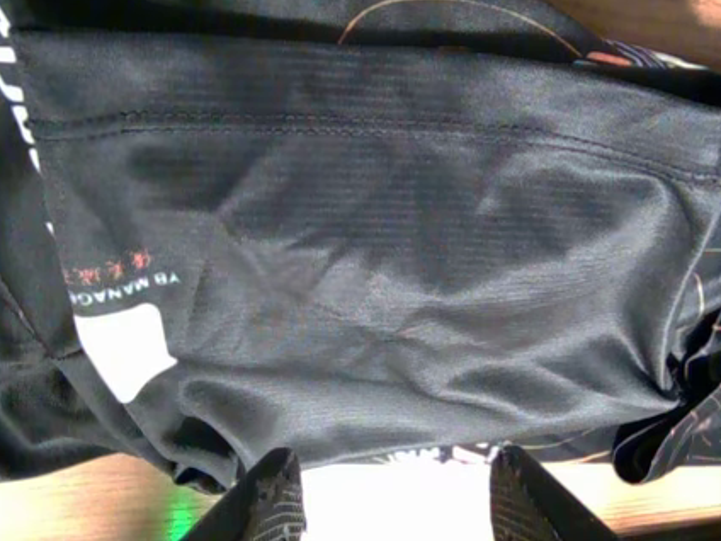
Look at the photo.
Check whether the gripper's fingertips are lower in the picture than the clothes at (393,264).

Yes.

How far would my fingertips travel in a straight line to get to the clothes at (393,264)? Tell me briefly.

About 78 millimeters.

